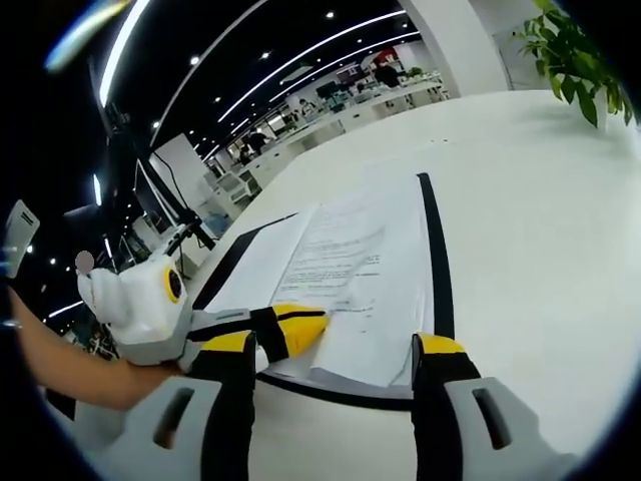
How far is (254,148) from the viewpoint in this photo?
4.230 meters

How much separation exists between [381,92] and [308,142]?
4.453 ft

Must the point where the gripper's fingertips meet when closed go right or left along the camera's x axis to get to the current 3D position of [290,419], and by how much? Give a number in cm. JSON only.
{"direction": "left", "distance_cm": 3.6}

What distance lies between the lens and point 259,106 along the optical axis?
4.755 m

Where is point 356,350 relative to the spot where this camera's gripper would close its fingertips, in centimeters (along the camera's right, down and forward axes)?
(1.7, 1.9, 2.1)

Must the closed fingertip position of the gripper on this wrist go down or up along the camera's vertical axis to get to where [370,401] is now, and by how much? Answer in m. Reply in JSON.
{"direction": "down", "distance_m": 0.052}

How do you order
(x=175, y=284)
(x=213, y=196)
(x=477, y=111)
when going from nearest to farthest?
(x=175, y=284) → (x=477, y=111) → (x=213, y=196)

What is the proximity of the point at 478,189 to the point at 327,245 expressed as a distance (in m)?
0.216

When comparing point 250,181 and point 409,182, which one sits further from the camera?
point 250,181

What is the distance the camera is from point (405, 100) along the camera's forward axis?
353.5 cm

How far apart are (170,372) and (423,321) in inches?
7.88

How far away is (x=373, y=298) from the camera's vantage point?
178mm

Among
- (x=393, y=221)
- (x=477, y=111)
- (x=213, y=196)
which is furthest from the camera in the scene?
(x=213, y=196)

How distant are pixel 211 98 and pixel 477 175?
17.419ft

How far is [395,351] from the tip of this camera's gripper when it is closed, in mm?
45

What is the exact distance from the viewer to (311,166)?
2.353 ft

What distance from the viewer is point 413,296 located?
158 millimetres

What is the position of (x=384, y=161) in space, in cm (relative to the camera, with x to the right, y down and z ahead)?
(12.0, -18.2, 42.7)

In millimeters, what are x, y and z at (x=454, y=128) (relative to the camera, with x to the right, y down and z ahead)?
(308, -286, 396)

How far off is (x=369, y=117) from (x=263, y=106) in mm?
4415

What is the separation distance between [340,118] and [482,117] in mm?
2046

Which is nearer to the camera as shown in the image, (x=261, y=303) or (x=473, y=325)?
(x=473, y=325)

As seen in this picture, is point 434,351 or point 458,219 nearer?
point 434,351

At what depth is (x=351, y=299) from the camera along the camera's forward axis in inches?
7.49

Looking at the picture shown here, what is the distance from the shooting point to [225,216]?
367.8 centimetres

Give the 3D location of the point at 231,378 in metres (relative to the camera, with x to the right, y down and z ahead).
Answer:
(-0.052, 0.072, 0.089)

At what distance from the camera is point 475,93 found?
1.535m
